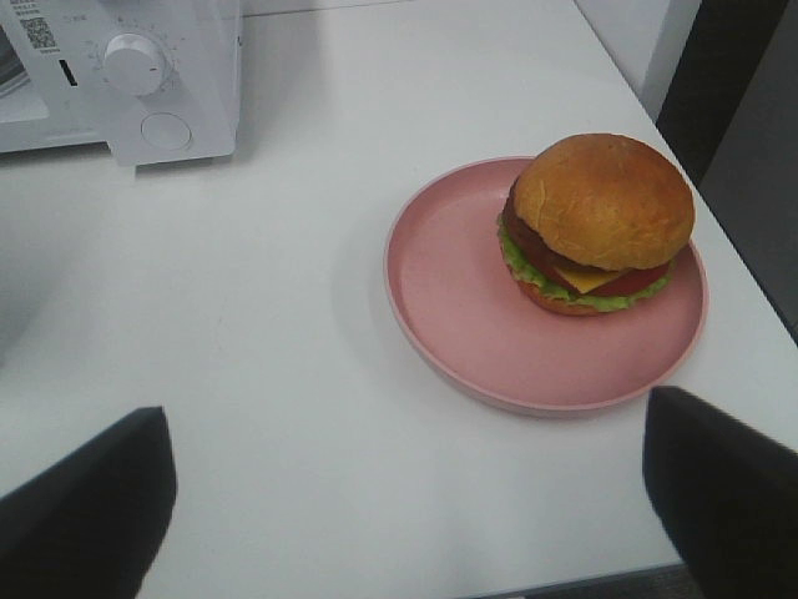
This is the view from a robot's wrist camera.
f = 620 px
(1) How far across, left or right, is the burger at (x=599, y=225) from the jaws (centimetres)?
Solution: right by 11.8 cm
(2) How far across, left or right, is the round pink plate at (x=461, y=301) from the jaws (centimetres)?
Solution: right by 4.8 cm
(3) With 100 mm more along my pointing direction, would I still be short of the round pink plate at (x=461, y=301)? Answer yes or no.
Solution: yes
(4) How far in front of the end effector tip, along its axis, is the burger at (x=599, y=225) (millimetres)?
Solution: 237 mm
